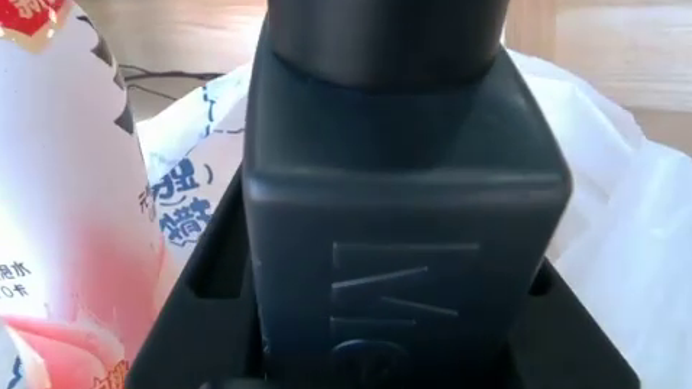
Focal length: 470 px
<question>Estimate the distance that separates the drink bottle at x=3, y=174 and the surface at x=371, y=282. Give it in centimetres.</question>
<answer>10.1</answer>
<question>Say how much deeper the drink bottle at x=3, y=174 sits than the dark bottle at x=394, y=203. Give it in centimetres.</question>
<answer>5.8</answer>
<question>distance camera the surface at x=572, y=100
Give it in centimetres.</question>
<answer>16.4</answer>
